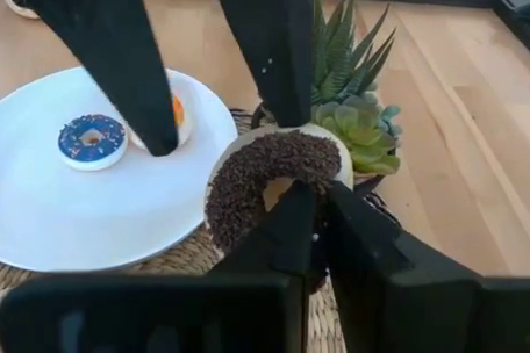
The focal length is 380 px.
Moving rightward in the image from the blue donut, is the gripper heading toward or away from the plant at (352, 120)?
toward
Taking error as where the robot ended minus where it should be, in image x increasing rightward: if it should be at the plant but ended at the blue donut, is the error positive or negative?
negative
